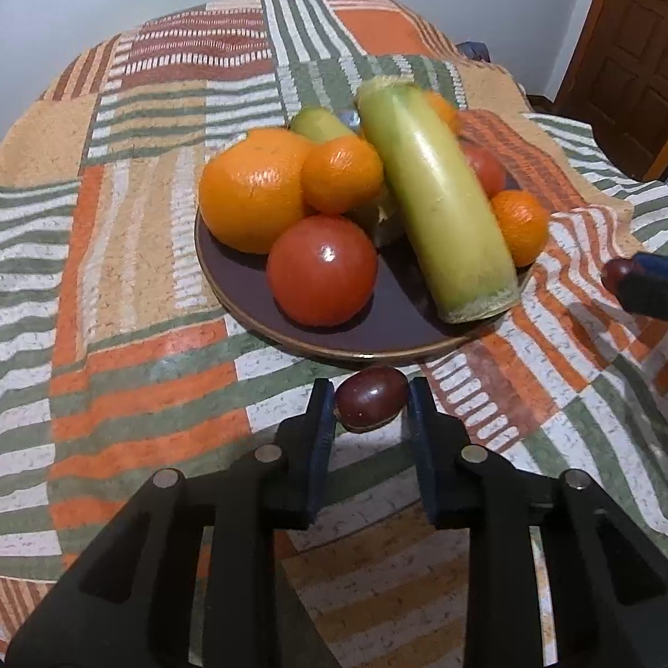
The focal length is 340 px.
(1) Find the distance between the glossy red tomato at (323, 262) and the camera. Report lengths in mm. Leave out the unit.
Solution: 127
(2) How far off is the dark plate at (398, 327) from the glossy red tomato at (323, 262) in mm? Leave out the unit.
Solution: 43
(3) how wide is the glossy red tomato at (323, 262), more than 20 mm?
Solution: yes
